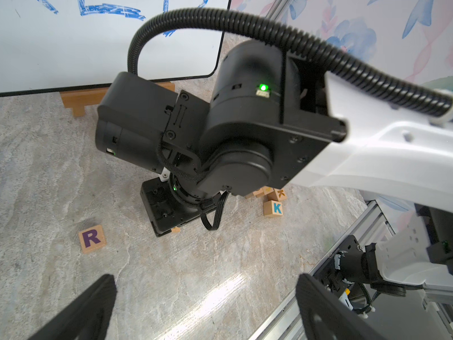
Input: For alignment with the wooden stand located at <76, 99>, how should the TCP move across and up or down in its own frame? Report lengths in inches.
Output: left 8.1, up 2.0
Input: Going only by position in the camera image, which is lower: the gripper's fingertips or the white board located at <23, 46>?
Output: the gripper's fingertips
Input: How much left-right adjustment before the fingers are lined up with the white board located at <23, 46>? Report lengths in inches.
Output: left 9.2
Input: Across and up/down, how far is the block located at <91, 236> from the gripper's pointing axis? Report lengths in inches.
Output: left 6.5, down 4.3
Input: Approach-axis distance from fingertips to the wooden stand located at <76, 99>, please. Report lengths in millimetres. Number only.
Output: 253
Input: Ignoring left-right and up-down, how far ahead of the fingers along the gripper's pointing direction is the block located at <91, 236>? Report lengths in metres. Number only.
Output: 0.140
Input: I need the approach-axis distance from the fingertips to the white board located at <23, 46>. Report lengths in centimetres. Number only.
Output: 22.2
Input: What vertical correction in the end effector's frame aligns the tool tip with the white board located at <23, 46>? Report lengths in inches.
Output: up 4.5
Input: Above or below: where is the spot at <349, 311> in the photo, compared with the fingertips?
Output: below
